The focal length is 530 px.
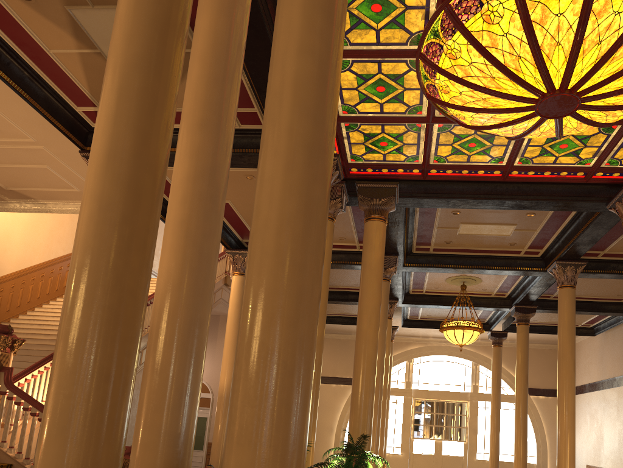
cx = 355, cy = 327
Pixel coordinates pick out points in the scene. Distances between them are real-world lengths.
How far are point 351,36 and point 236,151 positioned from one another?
2.67 meters

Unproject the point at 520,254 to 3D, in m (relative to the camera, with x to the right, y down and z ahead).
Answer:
(3.73, -1.66, 11.86)

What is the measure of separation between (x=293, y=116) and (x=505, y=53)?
3569 millimetres

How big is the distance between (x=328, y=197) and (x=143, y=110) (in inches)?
38.2

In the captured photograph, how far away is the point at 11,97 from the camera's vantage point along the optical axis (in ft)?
23.9

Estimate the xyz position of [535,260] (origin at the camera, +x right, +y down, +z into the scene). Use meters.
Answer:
(4.12, -1.54, 11.99)

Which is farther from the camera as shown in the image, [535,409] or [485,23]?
[535,409]

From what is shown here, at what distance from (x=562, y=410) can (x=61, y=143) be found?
10.4 metres

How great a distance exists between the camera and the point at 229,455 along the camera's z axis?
85.0 inches

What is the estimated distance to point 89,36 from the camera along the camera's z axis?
5805 mm

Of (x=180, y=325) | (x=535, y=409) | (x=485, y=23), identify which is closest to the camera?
(x=180, y=325)

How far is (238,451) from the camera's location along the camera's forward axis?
2129 millimetres

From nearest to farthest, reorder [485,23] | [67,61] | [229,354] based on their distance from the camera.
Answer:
1. [485,23]
2. [67,61]
3. [229,354]

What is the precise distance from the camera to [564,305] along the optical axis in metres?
11.1

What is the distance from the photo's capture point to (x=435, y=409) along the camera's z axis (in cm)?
2336

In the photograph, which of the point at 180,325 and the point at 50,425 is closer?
the point at 50,425

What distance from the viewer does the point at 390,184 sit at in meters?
8.12

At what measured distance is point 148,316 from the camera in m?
11.9

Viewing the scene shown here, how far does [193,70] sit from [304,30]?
4.34ft

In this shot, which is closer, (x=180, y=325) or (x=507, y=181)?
(x=180, y=325)

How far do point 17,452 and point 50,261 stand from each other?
8495 millimetres

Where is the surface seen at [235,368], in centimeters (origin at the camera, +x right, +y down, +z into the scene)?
(-50, 17, 226)

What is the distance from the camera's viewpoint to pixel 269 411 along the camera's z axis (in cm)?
213
